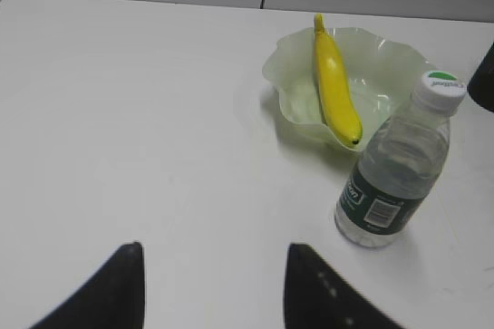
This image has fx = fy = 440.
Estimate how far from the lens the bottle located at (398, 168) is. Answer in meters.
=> 0.344
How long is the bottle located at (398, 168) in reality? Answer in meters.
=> 0.165
